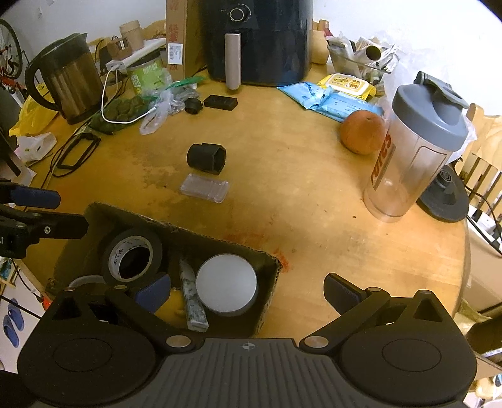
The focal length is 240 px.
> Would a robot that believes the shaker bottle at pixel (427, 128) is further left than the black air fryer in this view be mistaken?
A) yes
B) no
A
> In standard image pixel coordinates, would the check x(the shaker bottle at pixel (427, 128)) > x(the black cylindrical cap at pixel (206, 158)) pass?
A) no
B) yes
B
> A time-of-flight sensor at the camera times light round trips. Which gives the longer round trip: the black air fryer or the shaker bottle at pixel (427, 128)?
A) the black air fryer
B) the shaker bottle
A
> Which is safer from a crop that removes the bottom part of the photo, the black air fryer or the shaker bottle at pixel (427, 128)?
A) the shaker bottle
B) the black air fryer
B
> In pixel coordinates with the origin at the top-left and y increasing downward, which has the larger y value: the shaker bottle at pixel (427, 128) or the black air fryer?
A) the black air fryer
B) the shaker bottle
B
